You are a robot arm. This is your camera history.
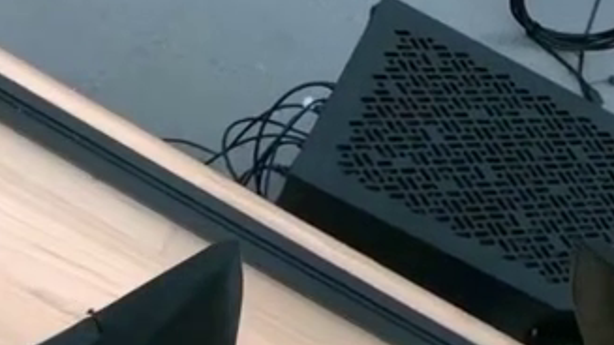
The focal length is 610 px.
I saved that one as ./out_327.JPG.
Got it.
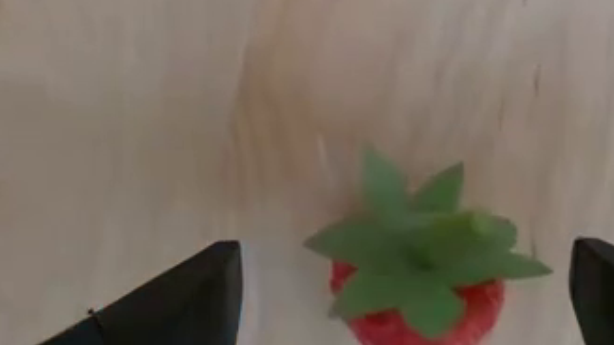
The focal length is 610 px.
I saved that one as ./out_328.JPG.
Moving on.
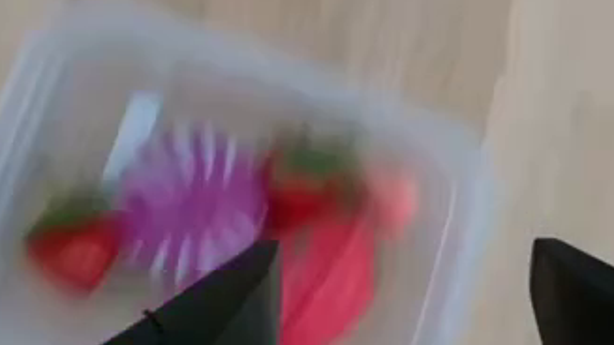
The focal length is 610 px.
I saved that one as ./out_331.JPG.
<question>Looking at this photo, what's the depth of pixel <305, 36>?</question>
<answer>Somewhere near 27.1 cm.</answer>
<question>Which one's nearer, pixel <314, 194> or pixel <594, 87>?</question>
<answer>Pixel <314, 194>, it seems.</answer>
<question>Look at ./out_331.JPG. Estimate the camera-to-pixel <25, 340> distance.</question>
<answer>24.0 cm, roughly.</answer>
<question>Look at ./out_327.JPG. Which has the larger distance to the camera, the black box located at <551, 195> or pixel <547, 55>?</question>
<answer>My answer is pixel <547, 55>.</answer>
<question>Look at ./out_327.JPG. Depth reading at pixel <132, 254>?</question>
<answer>Estimated at 31.8 cm.</answer>
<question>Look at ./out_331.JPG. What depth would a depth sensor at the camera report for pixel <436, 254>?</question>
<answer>Roughly 28.4 cm.</answer>
